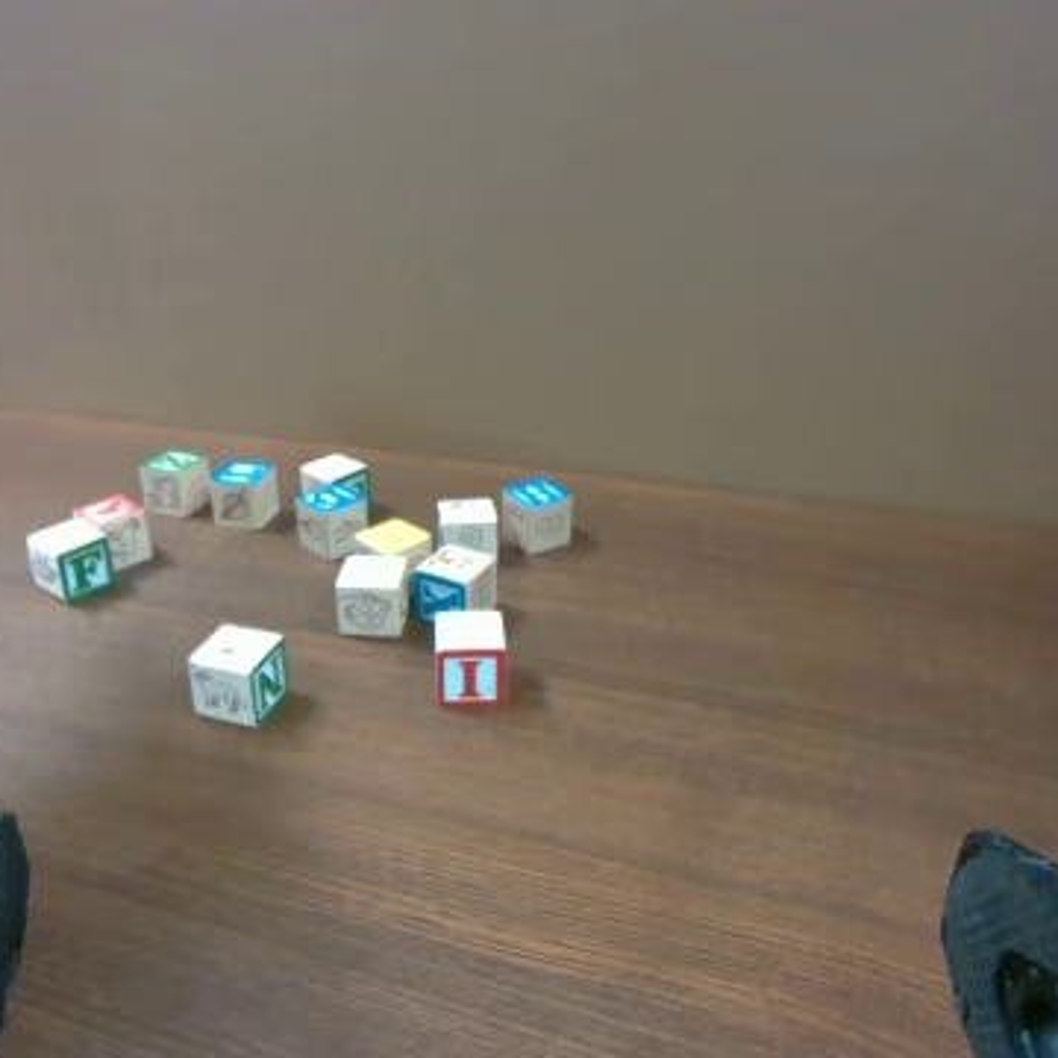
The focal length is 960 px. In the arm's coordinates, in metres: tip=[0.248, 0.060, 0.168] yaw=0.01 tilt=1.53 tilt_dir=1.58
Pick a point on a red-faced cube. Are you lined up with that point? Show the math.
Red-faced cube: at (468, 648)
Going straight down, the gripper lands: below the image
Error right in the image ≈ -0.008 m
Error up in the image ≈ 0.268 m
Image right, in the arm's axes = (cos(yaw), sin(yaw)) = (cos(0.01), sin(0.01)) = (1.000, 0.010)
Image up, in the arm's axes = (-sin(yaw), cos(yaw)) = (-0.010, 1.000)
Move = error right × image right + error up × image up = -0.008 × (1.000, 0.010) + 0.268 × (-0.010, 1.000) = (-0.011, 0.268) m
Goal = tip + move = (0.248, 0.060) + (-0.011, 0.268) = (0.237, 0.328) m
Distance to move = √((-0.011)² + 0.268²) = 0.268 m
Lined up (within 0.02 m)? 0.268 ≥ 0.02, so no
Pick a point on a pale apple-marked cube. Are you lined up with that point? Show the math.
Pale apple-marked cube: at (69, 548)
Going straight down, the gripper lands: below the image
Error right in the image ≈ -0.215 m
Error up in the image ≈ 0.362 m
Image right, in the arm's axes = (cos(yaw), sin(yaw)) = (cos(0.01), sin(0.01)) = (1.000, 0.010)
Image up, in the arm's axes = (-sin(yaw), cos(yaw)) = (-0.010, 1.000)
Move = error right × image right + error up × image up = -0.215 × (1.000, 0.010) + 0.362 × (-0.010, 1.000) = (-0.219, 0.360) m
Goal = tip + move = (0.248, 0.060) + (-0.219, 0.360) = (0.029, 0.420) m
Distance to move = √((-0.219)² + 0.360²) = 0.421 m
Lined up (within 0.02 m)? 0.421 ≥ 0.02, so no
